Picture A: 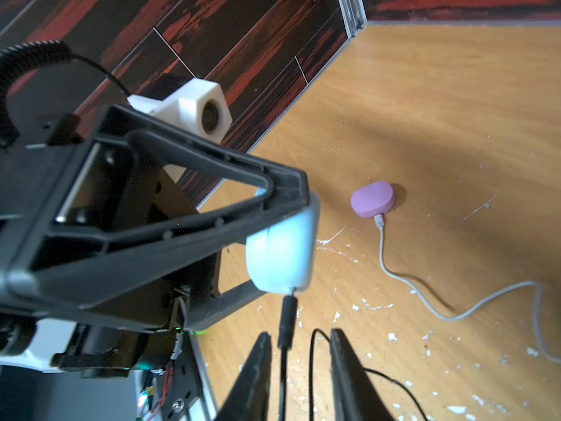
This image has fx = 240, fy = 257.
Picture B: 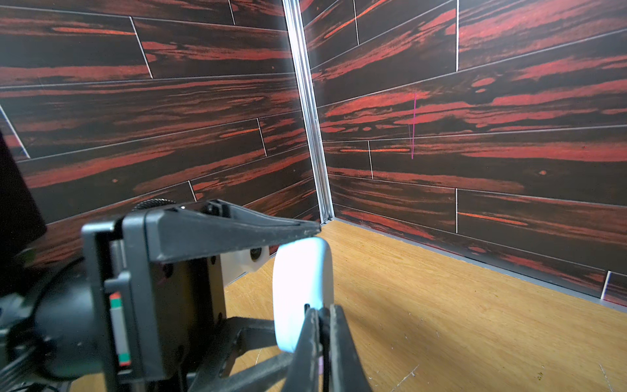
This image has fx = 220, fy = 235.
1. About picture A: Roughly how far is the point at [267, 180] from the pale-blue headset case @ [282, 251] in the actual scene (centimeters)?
2.5 cm
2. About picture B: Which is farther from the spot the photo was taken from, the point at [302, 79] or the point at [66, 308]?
The point at [302, 79]
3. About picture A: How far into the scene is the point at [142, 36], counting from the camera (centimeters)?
44.7 cm
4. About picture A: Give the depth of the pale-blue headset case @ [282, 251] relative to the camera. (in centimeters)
8.7 cm
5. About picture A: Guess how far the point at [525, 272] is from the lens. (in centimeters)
22.0 cm
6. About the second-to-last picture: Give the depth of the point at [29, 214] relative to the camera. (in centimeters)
6.9 cm
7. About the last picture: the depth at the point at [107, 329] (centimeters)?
9.0 cm
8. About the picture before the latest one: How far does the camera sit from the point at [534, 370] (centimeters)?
19.0 cm
